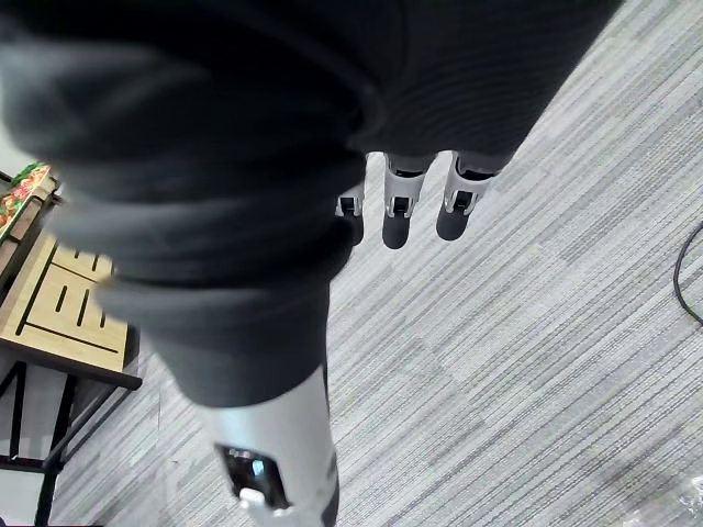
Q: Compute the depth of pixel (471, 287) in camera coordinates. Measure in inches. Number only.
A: 28.3
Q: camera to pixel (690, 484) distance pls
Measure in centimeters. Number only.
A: 41.3
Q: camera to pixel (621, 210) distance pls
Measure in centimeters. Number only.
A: 61.8
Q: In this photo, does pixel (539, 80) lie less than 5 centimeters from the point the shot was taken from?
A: no
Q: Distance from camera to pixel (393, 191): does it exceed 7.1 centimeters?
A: yes
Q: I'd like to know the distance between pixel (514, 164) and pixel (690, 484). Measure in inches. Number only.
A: 26.1
